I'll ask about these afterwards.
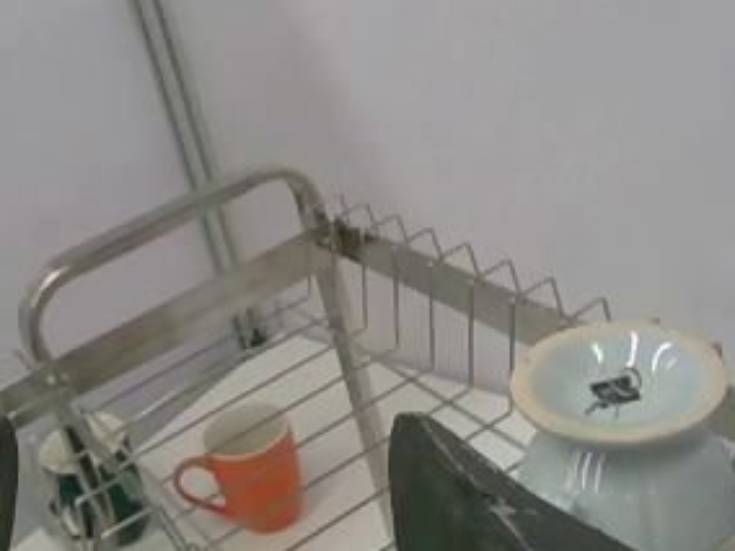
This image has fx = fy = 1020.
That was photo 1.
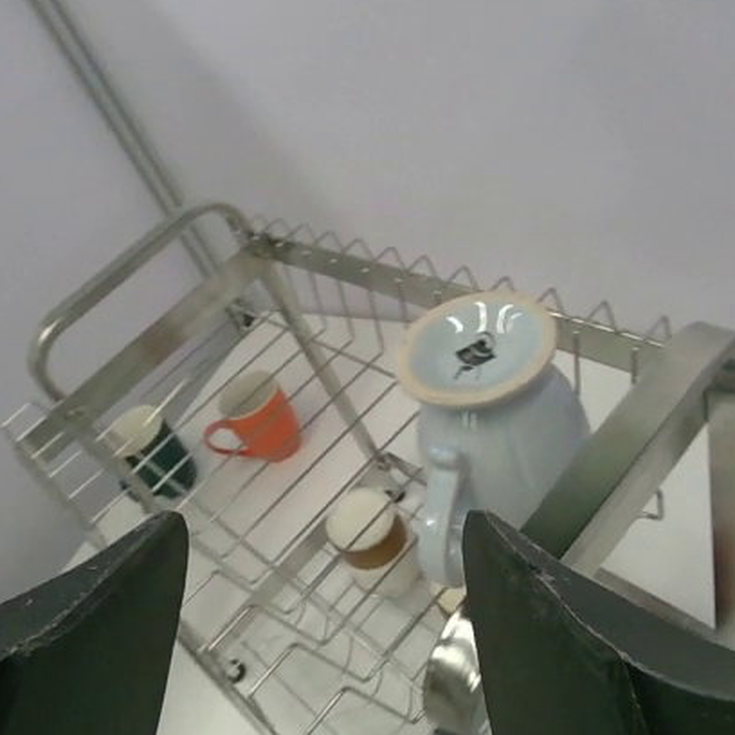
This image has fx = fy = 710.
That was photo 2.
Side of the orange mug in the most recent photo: left.
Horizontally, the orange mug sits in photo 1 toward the left.
